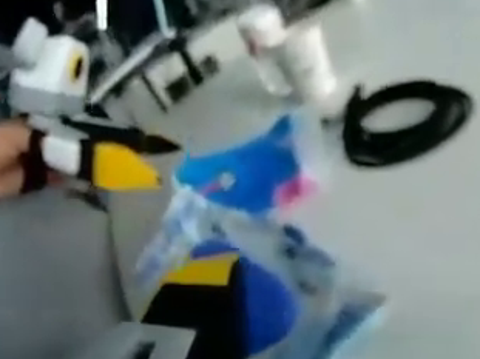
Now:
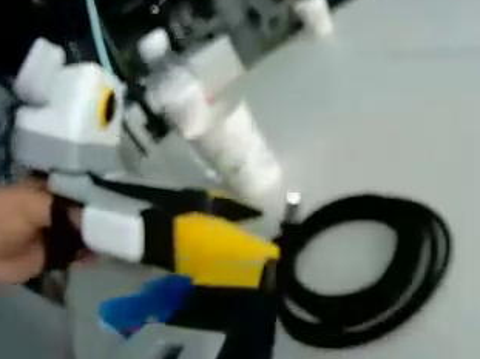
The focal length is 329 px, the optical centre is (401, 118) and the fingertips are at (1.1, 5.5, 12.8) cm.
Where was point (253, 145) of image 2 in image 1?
[322, 63]
